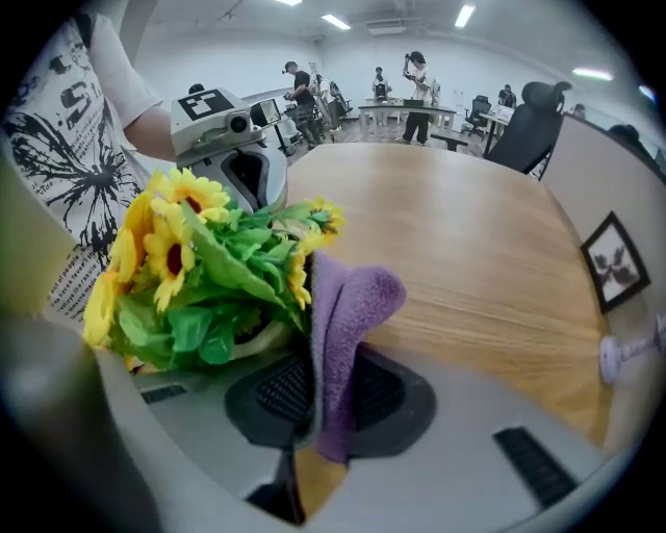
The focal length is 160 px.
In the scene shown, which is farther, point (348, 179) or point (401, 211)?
point (348, 179)

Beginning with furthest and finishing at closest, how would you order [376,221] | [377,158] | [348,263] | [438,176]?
[377,158] > [438,176] > [376,221] > [348,263]

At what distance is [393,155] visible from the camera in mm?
347

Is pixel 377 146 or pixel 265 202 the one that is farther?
pixel 377 146

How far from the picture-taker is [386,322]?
0.14m

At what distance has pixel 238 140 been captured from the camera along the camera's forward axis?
125 mm

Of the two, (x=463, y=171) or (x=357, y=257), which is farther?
(x=463, y=171)

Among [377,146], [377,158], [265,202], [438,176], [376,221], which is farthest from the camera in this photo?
[377,146]

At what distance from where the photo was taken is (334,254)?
7.83 inches

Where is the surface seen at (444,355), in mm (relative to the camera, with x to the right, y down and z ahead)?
(101, 83, 112)

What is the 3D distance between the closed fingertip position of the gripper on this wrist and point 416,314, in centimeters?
9.5

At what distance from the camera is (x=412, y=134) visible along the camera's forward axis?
2.36 metres

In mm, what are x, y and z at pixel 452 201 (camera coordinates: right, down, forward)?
(203, -107, 218)

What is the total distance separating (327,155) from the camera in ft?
1.36

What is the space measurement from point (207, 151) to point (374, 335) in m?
0.24

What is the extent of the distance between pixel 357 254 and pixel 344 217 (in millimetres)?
77

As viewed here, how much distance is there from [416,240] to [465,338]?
4.96 inches

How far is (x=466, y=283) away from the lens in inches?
5.59

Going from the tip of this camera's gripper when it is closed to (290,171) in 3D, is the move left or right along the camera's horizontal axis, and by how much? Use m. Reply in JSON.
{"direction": "left", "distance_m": 0.110}

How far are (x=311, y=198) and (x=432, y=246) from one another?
0.22m

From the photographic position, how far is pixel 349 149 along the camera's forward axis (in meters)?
0.42

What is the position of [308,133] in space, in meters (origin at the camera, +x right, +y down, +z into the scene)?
(-0.520, -2.797, 2.765)

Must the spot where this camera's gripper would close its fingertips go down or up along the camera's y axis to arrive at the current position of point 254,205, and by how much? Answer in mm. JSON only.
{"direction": "up", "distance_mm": 98}

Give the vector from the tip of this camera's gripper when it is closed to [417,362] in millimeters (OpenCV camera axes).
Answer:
(82, 34, 8)

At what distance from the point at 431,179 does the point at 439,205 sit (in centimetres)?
9.0

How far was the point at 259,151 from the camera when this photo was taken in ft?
0.45

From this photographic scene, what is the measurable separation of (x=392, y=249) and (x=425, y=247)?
42 millimetres
